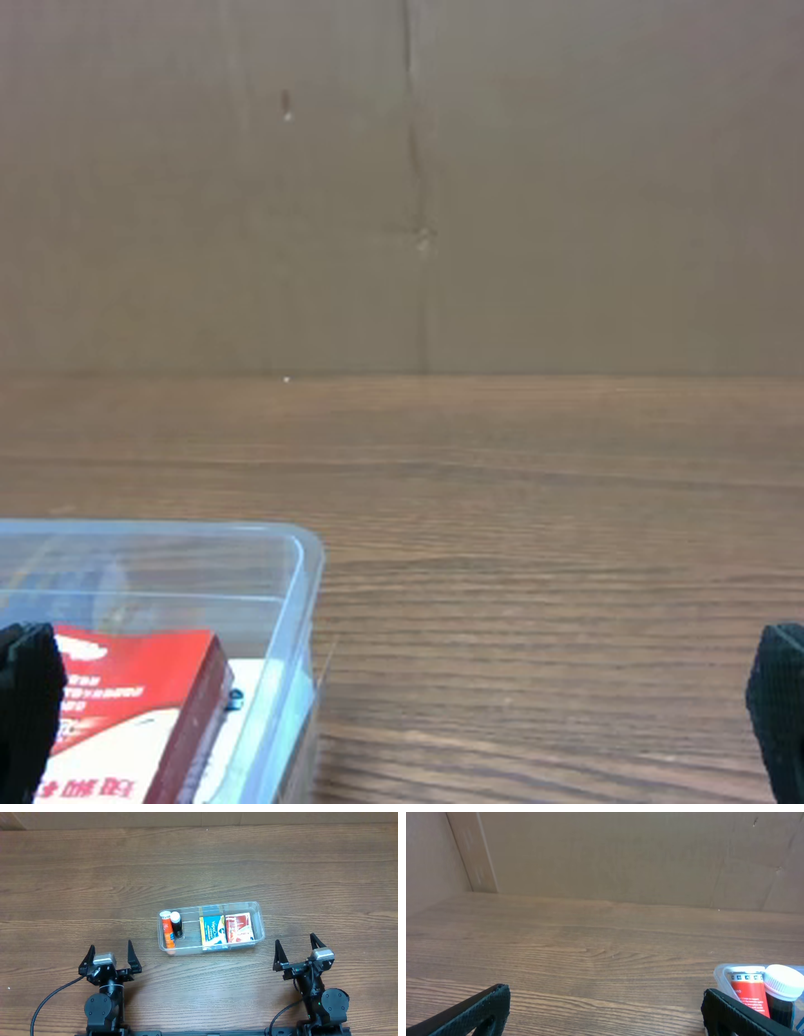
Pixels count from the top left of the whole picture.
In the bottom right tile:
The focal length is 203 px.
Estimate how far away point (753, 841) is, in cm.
49.8
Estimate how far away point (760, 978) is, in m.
0.19
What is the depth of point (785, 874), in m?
0.53
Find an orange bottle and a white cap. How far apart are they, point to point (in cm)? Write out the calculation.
Orange bottle: at (746, 987), depth ≈ 19.5 cm
White cap: at (782, 982), depth ≈ 18.8 cm
Difference in the image plane ≈ 3.0 cm
Depth difference = 19.5 - 18.8 = 0.7 cm
Distance = sqrt(difference in the image plane^2 + depth difference^2) = sqrt(3.0^2 + 0.7^2) = 3.1 cm
